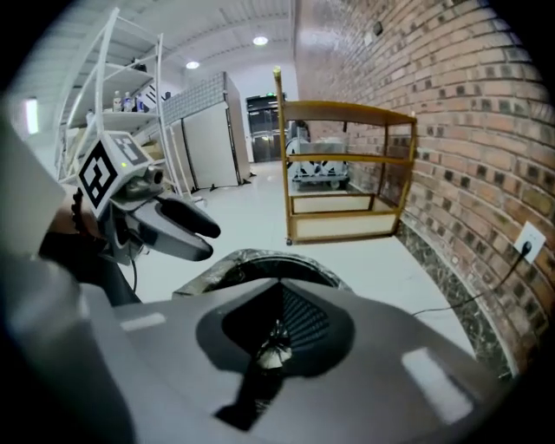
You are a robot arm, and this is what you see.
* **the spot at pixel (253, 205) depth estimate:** 128 centimetres
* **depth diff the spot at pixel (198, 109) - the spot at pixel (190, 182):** -59 centimetres
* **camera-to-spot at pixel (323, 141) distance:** 124 centimetres
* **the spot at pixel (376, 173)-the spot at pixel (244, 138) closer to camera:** the spot at pixel (376, 173)
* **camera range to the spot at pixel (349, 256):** 60 centimetres
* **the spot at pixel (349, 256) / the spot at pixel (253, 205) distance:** 97 centimetres
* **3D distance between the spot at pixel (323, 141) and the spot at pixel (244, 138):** 160 centimetres
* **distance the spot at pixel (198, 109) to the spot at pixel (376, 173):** 246 centimetres
